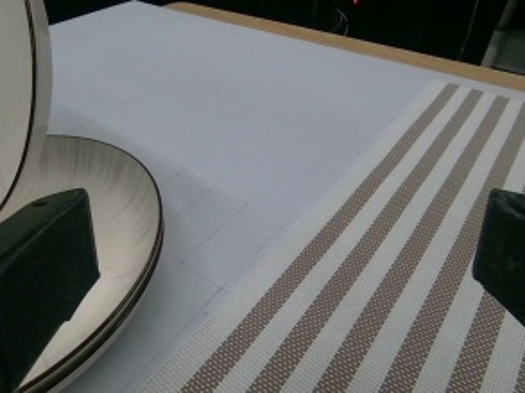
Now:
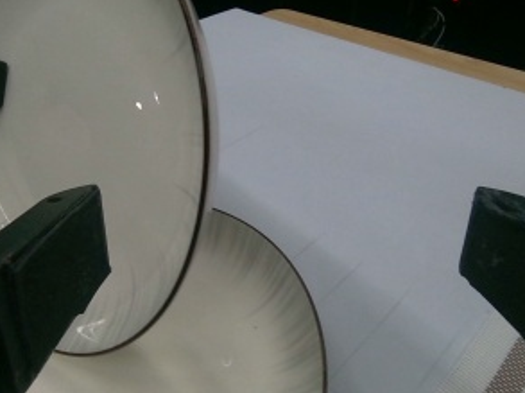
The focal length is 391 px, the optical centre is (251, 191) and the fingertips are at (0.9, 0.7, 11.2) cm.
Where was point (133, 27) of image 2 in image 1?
out of view
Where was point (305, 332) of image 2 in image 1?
[150, 216]
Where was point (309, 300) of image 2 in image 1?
[157, 195]
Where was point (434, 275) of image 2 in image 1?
[279, 186]
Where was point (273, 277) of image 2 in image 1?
[132, 183]
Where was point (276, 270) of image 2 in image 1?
[134, 176]
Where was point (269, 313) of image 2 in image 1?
[130, 211]
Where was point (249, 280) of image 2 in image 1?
[117, 191]
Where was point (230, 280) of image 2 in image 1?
[102, 192]
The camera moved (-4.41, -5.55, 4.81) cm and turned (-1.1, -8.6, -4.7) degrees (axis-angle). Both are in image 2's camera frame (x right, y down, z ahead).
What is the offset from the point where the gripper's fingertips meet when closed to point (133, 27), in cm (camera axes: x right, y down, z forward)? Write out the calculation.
Match in image 1: out of view, so can't triangulate
Estimated depth ~ 14.6 cm
Right of the camera = (x - centre x) * depth / focal length = (133 - 251) * 14.6 / 391 = -4.4 cm
Down from the camera = (y - centre y) * depth / focal length = (27 - 191) * 14.6 / 391 = -6.1 cm
From the fingertips = (right, down, depth) - fingertips = (-4.4, -6.1, 14.6) - (0.9, 0.7, 11.2) = (-5.3, -6.8, 3.4) cm
Between the fingers? no
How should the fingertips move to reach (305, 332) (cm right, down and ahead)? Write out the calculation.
Match in image 1: (150, 216)
Lens distortion: small
Corrected for the turn = (150, 216) rotated by (1.1, 8.6, 4.7) degrees = (209, 202)
Shift in y = 202 - 332 = -130 px
Pixels from centre = 202 - 191 = 11 px
Depth = (focal length * move down - pixels from centre * move ahead) / shift = (391 * (-5.55) - 11 * 4.81) / (-130) = (-2170.05 - 52.91) / (-130) = -2222.96 / (-130) = 17.1 cm
Right of the camera = (x - centre x) * depth / focal length = (305 - 251) * 17.1 / 391 = 2.4 cm
Down from the camera = (y - centre y) * depth / focal length = (332 - 191) * 17.1 / 391 = 6.2 cm
From the fingertips = (right, down, depth) - fingertips = (2.4, 6.2, 17.1) - (0.9, 0.7, 11.2) = (1.5, 5.5, 5.9) cm
Between the fingers? no
